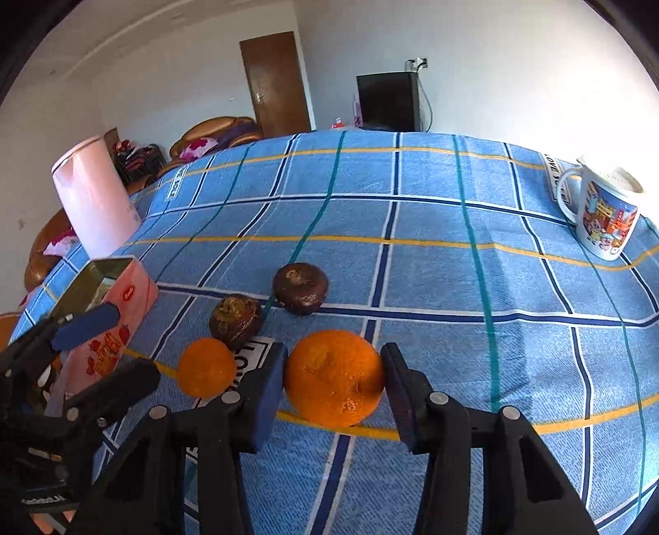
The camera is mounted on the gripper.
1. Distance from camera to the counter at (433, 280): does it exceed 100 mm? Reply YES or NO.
YES.
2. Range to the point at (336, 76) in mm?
2354 mm.
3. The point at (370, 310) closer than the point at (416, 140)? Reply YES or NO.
YES.
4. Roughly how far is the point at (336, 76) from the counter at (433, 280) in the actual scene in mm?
3139 mm.
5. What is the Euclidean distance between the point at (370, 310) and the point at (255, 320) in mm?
78 mm.
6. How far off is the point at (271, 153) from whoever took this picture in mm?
350 mm.
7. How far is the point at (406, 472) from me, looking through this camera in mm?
86 mm.
